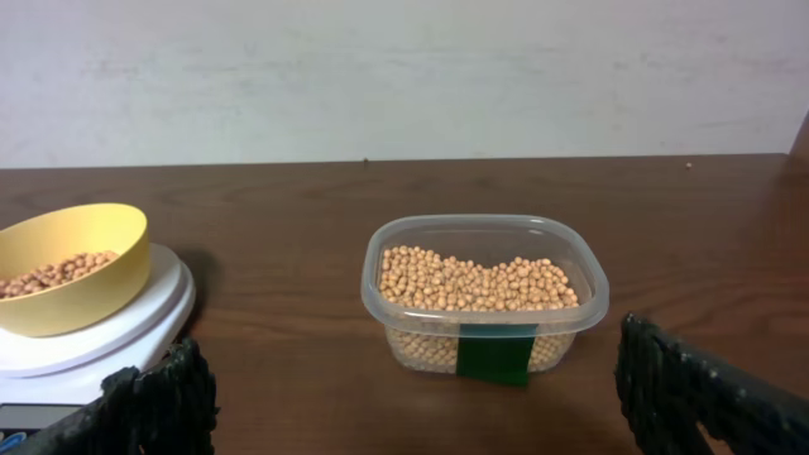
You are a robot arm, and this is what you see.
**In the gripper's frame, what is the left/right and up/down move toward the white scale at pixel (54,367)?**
Left 23.1 cm, down 12.7 cm

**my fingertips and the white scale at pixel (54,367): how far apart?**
29.5 cm

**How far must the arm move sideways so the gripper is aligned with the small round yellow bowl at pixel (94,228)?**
Left 25.8 cm

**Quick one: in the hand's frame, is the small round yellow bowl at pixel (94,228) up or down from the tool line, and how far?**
Down 7.2 cm

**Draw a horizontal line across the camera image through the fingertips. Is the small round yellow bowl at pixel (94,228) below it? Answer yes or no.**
No

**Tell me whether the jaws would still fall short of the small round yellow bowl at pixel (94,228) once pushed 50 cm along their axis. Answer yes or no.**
No

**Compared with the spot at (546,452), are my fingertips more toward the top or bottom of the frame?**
Top

